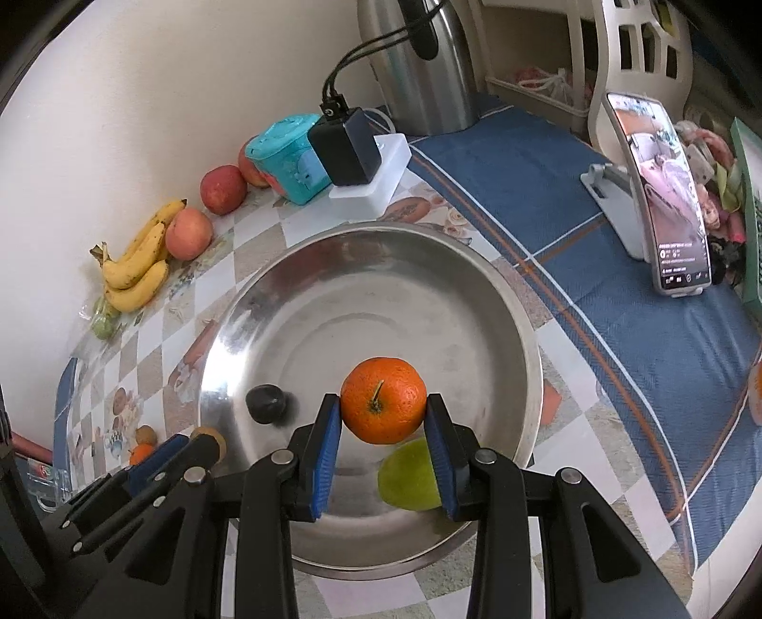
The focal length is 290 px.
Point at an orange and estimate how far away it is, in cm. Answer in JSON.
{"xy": [384, 400], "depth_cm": 10.9}
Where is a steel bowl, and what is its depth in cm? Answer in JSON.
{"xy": [381, 267], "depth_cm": 21.9}
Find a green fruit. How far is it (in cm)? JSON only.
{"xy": [410, 472], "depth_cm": 12.7}
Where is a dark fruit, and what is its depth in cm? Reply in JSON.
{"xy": [265, 404], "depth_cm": 18.5}
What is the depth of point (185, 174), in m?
0.356
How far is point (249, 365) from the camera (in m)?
0.222
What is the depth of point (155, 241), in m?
0.315
